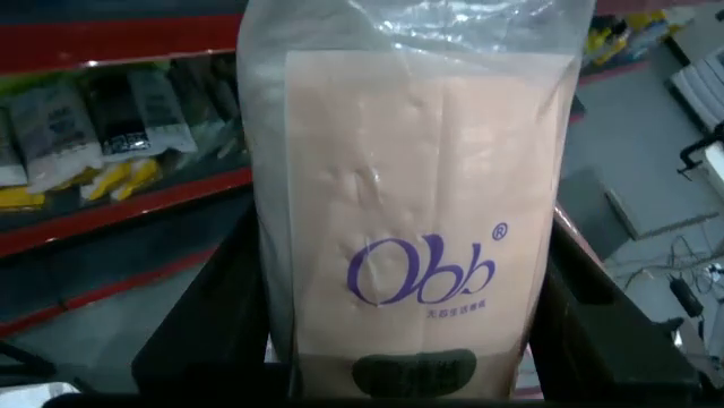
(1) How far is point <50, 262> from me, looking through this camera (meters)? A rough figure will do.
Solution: 0.92 m
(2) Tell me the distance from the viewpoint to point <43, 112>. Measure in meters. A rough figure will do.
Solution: 0.61 m
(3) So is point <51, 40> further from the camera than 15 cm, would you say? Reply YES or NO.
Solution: YES
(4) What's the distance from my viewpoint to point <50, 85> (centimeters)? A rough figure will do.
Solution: 61 cm
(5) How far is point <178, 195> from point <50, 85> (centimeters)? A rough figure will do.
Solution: 26 cm
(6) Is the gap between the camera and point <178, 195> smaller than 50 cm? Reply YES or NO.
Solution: NO
